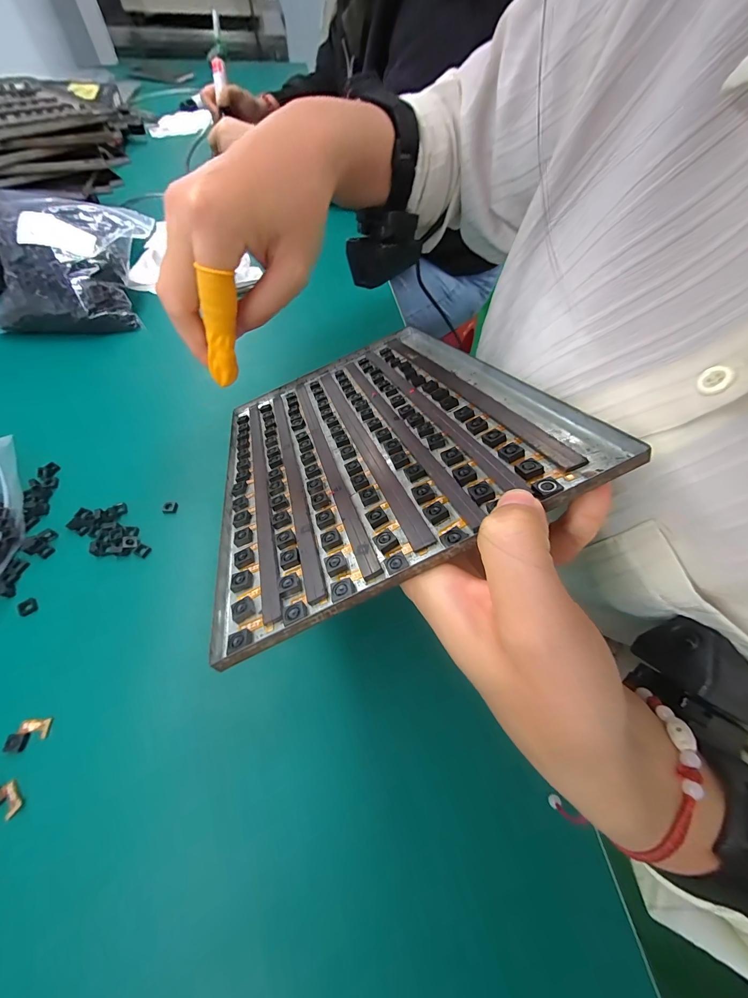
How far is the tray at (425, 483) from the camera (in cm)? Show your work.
Edges: (208, 656), (645, 444)
Real size ~ 31.4 cm
Size in pixels = sqrt((645 - 208)**2 + (656 - 444)**2) = 486 px
Focal length ~ 350 px
Depth = focal length * real size / size in pixels = 350 * 31.4 / 486 = 22.6 cm
